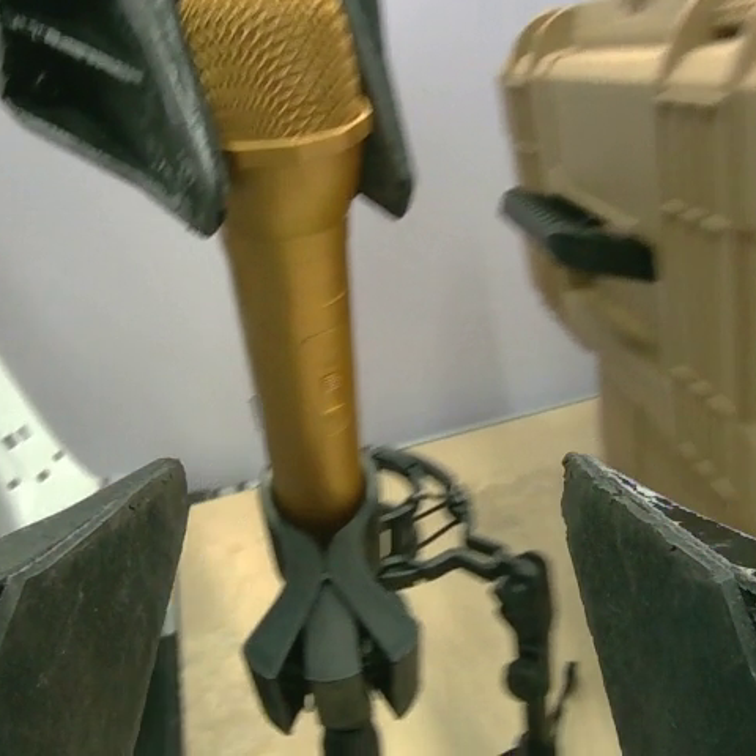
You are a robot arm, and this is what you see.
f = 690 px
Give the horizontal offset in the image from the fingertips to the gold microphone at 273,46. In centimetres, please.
2.0 centimetres to the left
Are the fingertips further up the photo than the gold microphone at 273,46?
No
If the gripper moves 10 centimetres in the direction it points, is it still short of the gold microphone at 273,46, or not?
No
